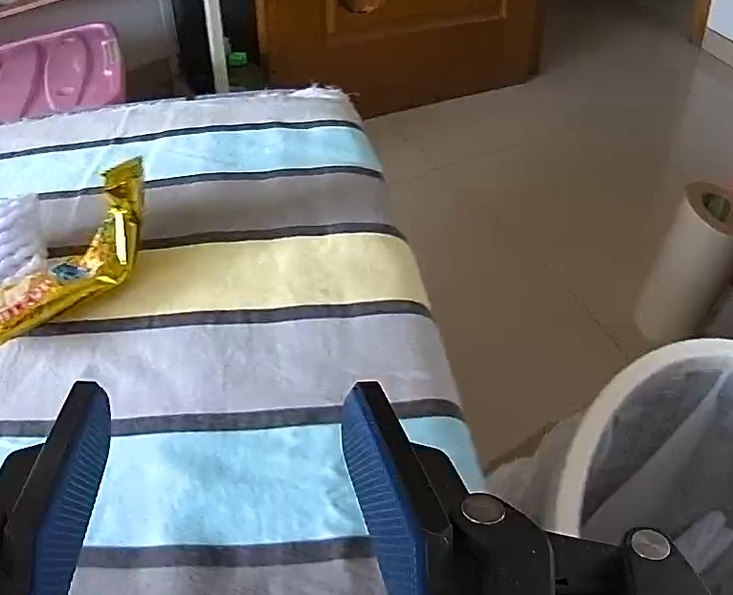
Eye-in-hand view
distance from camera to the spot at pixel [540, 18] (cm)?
It's roughly 141.5 cm from the lens.

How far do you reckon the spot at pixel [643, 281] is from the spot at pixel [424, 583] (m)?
1.093 m

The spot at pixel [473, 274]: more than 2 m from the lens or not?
no

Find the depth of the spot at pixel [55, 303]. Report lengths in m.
Estimated at 0.221 m.

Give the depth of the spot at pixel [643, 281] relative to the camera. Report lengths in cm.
Roughly 103.1 cm from the viewpoint.

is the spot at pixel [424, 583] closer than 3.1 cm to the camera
no

